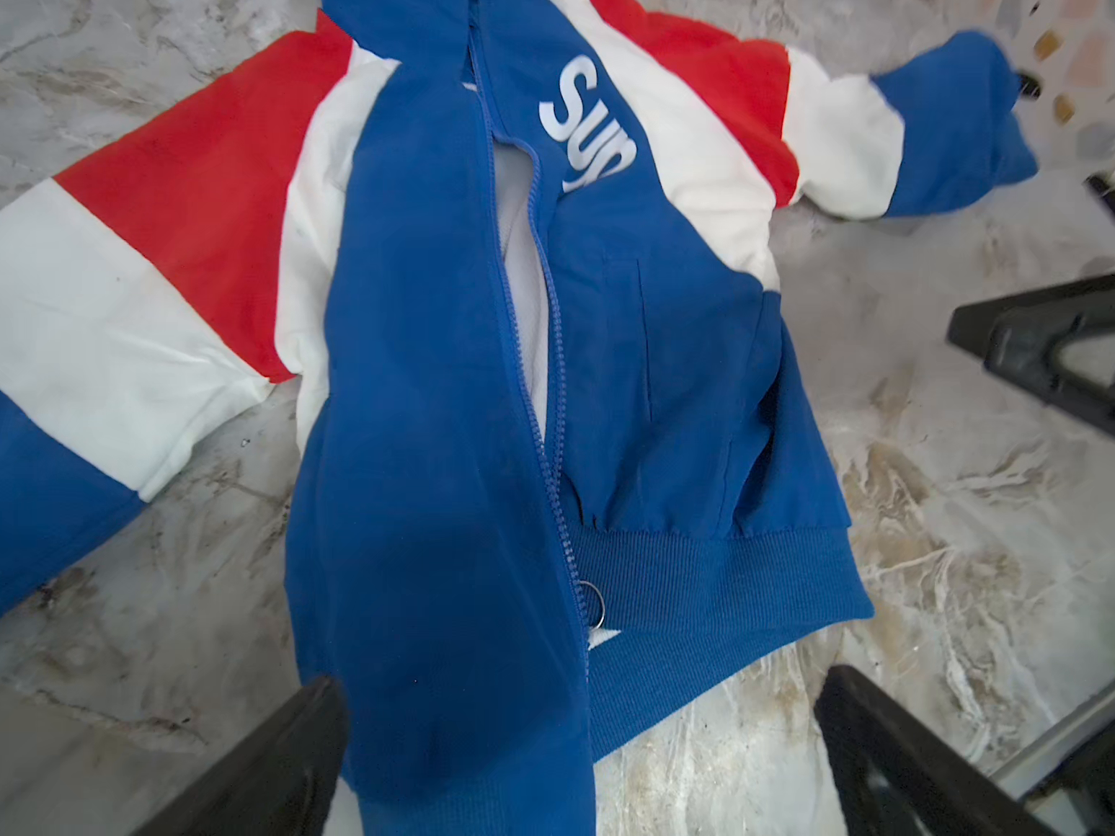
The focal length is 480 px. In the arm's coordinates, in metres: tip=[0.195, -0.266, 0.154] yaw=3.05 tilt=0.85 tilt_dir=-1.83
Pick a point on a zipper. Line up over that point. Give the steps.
Zipper: pixel (549, 465)
Spot straight below the gripper: (528, 667)
Offset right in the image: about 0.010 m
Offset up in the image: about 0.080 m
Image right, in the arm's axes = (cos(yaw), sin(yaw)) = (cos(3.05), sin(3.05)) = (-0.996, 0.091)
Image up, in the arm's axes = (-sin(yaw), cos(yaw)) = (-0.091, -0.996)
Move = offset right * image right + offset up * image up = 0.010 * (-0.996, 0.091) + 0.080 * (-0.091, -0.996) = (-0.017, -0.079) m
Goal = tip + move = (0.195, -0.266) + (-0.017, -0.079) = (0.178, -0.345) m
Distance to move = sqrt((-0.017)^2 + (-0.079)^2) = 0.081 m
Lined up to begin with (within 0.02 m)? 0.081 >= 0.02, so no
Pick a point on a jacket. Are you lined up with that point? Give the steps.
Jacket: pixel (448, 215)
Spot straight below the gripper: (528, 667)
Offset right in the image: about -0.048 m
Offset up in the image: about 0.202 m
Image right, in the arm's axes = (cos(yaw), sin(yaw)) = (cos(3.05), sin(3.05)) = (-0.996, 0.091)
Image up, in the arm's axes = (-sin(yaw), cos(yaw)) = (-0.091, -0.996)
Move = offset right * image right + offset up * image up = -0.048 * (-0.996, 0.091) + 0.202 * (-0.091, -0.996) = (0.029, -0.206) m
Goal = tip + move = (0.195, -0.266) + (0.029, -0.206) = (0.224, -0.472) m
Distance to move = sqrt(0.029^2 + (-0.206)^2) = 0.208 m
Lined up (within 0.02 m)? 0.208 >= 0.02, so no
